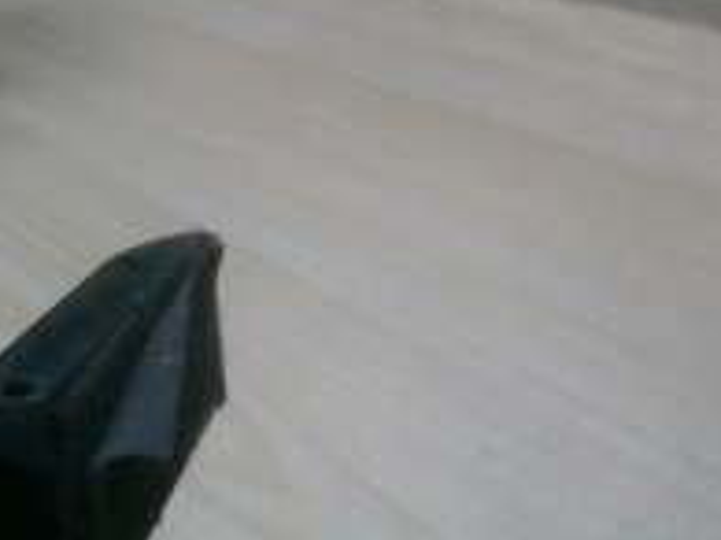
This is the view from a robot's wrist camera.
From the look of it, the point at <297, 109> is 11.5 inches from the camera.
From the look of it, the point at <249, 297> is 9.2 inches from the camera.
From the look of it, the point at <131, 120> is 12.5 inches from the camera.
From the look of it, the point at <219, 157> is 11.2 inches from the camera.
